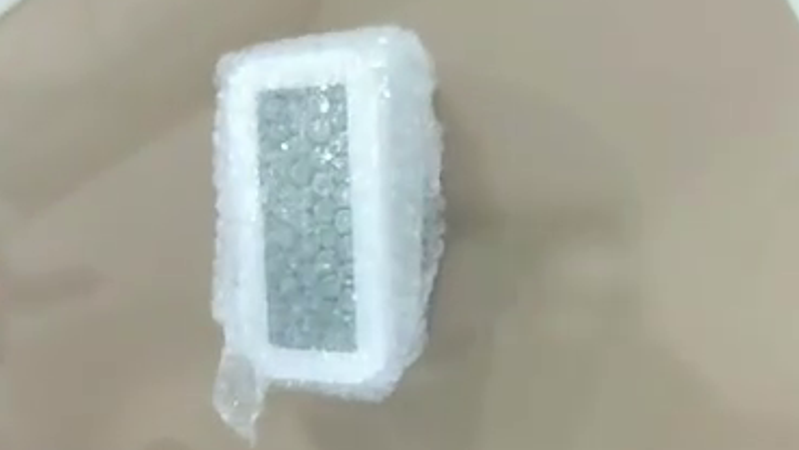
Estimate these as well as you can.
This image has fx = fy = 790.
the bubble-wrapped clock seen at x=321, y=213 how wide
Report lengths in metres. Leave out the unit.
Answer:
0.096
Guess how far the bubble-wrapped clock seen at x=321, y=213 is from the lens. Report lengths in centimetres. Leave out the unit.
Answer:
31.3
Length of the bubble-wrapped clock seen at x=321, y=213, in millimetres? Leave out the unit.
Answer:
147
